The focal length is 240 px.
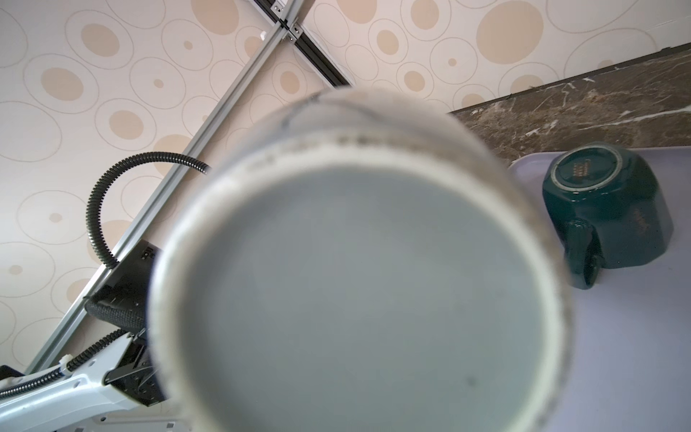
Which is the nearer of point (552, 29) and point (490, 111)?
point (552, 29)

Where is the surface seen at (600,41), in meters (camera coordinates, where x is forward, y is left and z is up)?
(0.372, -0.394, 0.251)

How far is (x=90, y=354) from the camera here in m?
0.238

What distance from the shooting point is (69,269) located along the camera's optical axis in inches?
20.09

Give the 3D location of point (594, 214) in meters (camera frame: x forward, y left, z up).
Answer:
(0.210, -0.217, 0.000)

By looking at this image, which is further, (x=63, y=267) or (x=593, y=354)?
(x=63, y=267)

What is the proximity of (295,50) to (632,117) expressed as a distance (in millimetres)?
717

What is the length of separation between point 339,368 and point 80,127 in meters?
0.727

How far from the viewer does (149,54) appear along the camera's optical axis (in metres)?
0.541

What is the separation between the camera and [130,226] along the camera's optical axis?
53.2 cm

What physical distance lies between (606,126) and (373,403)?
0.463 metres

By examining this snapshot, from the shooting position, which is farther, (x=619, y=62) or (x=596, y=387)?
(x=619, y=62)

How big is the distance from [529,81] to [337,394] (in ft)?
2.026

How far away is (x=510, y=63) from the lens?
0.468 m

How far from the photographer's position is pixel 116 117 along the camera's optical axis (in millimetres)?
525

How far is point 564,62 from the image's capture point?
16.50 inches

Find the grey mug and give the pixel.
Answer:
(359,292)

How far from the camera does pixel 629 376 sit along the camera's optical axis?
0.694 ft
